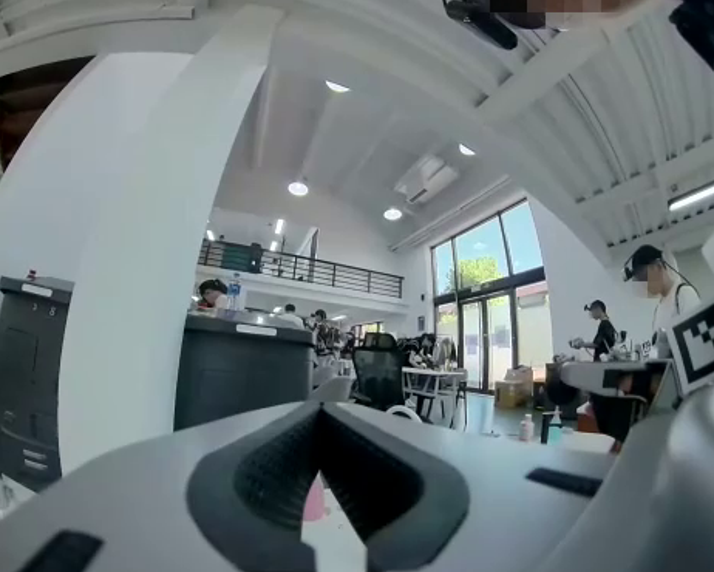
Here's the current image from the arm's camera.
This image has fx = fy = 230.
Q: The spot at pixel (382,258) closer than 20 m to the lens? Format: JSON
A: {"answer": true}
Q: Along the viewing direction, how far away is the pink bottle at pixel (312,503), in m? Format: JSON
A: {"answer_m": 0.47}
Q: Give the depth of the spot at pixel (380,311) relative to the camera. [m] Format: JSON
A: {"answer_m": 7.20}
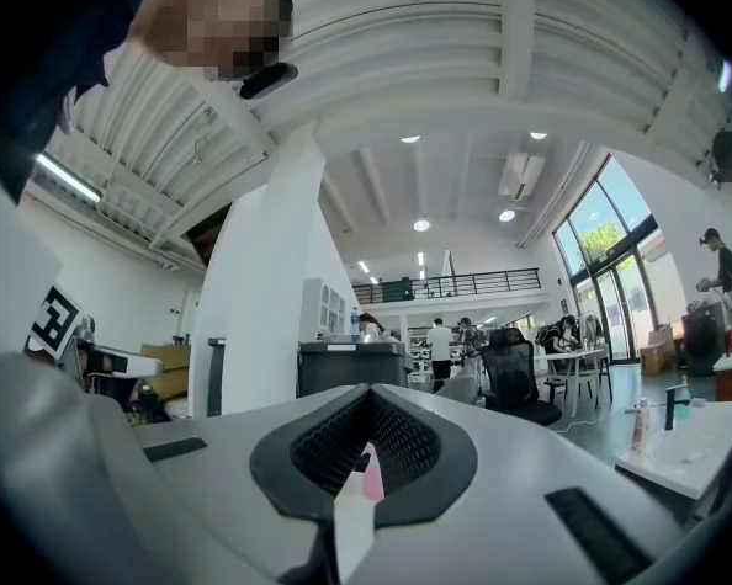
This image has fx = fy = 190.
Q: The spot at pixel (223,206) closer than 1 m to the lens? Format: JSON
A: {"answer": false}
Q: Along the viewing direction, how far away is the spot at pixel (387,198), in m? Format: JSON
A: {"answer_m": 6.12}
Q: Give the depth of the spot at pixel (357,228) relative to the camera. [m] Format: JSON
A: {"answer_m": 7.13}
